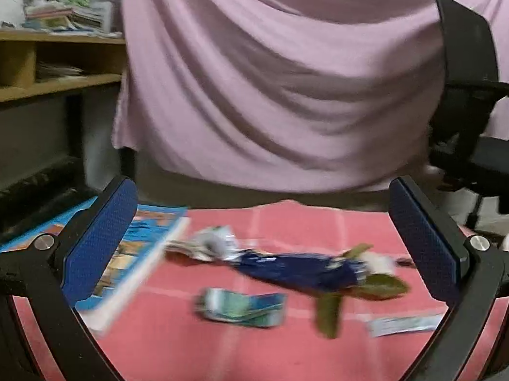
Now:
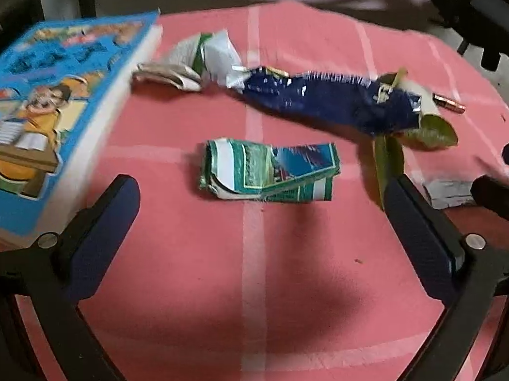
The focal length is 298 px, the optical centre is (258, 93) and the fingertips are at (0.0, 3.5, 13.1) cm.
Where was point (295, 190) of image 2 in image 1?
[258, 318]
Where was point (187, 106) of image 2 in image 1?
[199, 269]
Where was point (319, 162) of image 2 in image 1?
[272, 303]
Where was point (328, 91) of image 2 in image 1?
[294, 264]
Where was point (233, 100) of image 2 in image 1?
[230, 269]
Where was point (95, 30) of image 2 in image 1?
[142, 214]
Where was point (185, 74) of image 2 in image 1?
[200, 250]
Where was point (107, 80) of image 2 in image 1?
[150, 247]
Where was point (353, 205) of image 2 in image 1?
[302, 332]
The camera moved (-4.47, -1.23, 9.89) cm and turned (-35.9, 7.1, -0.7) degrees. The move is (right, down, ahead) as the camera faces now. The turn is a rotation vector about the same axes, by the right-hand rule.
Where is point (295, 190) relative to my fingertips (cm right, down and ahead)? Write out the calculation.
Match in image 1: (258, 318)
Lens distortion: too large to triangulate
Depth by eye ≈ 13.2 cm
Right of the camera = (x − centre x) × depth / focal length = (295 − 258) × 13.2 / 298 = 1.6 cm
Down from the camera = (y − centre y) × depth / focal length = (190 − 93) × 13.2 / 298 = 4.3 cm
From the fingertips = (right, down, depth) − fingertips = (1.6, 4.3, 13.2) − (0.0, 3.5, 13.1) = (1.6, 0.8, 0.1) cm
Is that point where the fingertips would close? yes
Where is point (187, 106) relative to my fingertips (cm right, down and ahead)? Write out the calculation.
Match in image 1: (199, 269)
Lens distortion: too large to triangulate
Depth by eye ≈ 17.6 cm
Right of the camera = (x − centre x) × depth / focal length = (187 − 258) × 17.6 / 298 = -4.2 cm
Down from the camera = (y − centre y) × depth / focal length = (106 − 93) × 17.6 / 298 = 0.8 cm
From the fingertips = (right, down, depth) − fingertips = (-4.2, 0.8, 17.6) − (0.0, 3.5, 13.1) = (-4.2, -2.7, 4.5) cm
Is that point where the fingertips would close? no
